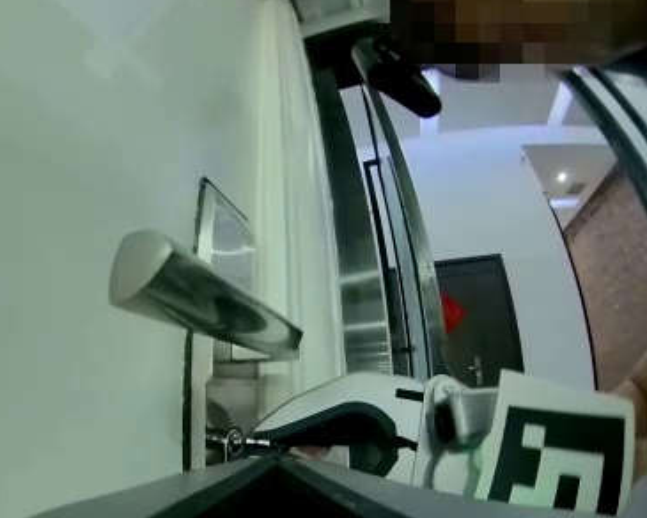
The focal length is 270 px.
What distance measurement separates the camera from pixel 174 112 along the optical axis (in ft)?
0.61

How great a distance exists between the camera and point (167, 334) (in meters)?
0.13

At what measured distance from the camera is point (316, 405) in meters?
0.14

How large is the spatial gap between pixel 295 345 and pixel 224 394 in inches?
2.42

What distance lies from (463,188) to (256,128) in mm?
3814

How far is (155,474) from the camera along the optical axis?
0.294ft

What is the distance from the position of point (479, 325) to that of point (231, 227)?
11.564 feet

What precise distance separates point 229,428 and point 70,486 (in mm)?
103

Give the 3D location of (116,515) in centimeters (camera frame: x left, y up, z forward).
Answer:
(5.1, -6.3, 3.4)

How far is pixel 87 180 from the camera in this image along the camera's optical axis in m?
0.10

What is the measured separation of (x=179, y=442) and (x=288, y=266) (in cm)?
18.0

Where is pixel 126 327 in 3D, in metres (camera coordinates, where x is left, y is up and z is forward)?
(0.096, -0.029, 0.106)

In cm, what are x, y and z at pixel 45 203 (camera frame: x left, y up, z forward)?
(11.4, 3.3, 8.0)

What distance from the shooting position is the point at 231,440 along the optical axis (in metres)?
0.14

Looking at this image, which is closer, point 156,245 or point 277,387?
point 156,245

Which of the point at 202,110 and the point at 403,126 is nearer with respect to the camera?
the point at 202,110

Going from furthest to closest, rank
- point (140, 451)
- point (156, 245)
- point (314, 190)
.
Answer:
point (314, 190)
point (140, 451)
point (156, 245)

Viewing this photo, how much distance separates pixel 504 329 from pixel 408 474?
3698 millimetres

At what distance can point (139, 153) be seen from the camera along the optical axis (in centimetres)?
14.2

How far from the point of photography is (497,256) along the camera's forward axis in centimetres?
330.9

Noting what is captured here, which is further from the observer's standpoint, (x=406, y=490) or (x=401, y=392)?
(x=401, y=392)

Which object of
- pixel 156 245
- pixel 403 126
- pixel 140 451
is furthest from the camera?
pixel 403 126

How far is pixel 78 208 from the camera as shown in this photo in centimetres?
9.6
